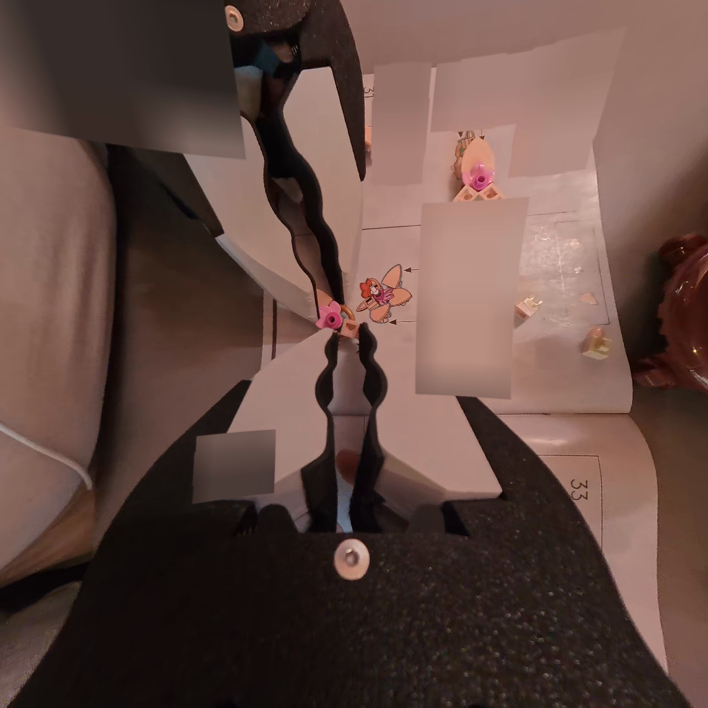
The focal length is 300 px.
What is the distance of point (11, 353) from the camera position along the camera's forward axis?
129mm

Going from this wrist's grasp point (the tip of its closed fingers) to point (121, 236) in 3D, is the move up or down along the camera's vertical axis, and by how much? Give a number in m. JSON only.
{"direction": "up", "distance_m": 0.064}

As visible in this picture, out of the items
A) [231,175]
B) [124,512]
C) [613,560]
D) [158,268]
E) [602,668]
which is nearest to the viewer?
[602,668]

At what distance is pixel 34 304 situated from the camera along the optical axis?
137 mm

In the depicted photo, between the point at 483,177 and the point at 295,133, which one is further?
the point at 483,177

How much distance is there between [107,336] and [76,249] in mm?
48

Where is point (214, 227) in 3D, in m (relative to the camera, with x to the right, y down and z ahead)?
(-0.051, -0.046, 0.108)

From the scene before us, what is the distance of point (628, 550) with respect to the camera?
12.6 centimetres

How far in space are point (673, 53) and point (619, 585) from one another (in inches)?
10.36

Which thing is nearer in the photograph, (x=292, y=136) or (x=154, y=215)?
(x=292, y=136)

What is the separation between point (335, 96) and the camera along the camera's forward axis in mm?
117

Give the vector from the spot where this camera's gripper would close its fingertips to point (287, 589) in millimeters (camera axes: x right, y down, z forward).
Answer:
(-9, 47, -98)

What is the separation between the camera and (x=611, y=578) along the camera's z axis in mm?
51

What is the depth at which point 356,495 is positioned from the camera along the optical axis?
0.144 meters

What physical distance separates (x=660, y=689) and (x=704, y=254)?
0.154m

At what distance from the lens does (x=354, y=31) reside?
0.185 m

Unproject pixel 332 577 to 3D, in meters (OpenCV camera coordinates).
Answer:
(-0.003, 0.035, 0.047)

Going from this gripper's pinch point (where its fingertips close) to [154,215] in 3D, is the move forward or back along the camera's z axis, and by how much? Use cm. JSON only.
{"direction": "forward", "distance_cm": 4.3}

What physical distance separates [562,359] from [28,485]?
0.248m

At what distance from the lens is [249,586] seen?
4.6 centimetres

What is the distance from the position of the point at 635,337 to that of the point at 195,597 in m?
0.188

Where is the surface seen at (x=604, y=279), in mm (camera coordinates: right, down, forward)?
(122, -36, 145)

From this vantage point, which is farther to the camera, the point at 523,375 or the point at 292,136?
the point at 523,375

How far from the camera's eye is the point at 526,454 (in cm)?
7.1

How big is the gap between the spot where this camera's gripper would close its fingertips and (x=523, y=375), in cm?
8.6

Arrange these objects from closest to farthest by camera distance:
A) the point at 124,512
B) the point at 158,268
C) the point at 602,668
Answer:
the point at 602,668 < the point at 124,512 < the point at 158,268

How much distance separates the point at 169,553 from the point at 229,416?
0.109 ft
